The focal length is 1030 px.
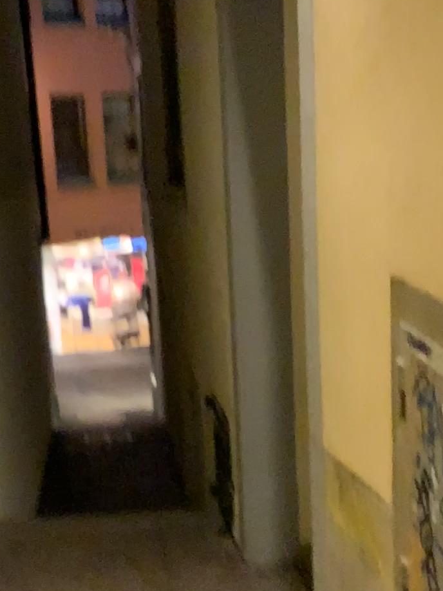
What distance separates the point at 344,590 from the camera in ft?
9.95

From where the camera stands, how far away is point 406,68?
209 cm

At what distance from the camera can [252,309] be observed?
15.2 feet

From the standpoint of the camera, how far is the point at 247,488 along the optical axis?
184 inches

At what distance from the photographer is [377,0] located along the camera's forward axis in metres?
2.28

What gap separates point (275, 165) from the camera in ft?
15.1

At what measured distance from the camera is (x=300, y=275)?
375 centimetres

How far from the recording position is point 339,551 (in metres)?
3.05

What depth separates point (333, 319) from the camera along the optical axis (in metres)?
2.91

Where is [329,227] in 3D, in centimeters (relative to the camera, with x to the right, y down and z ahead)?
(30, -19, 293)
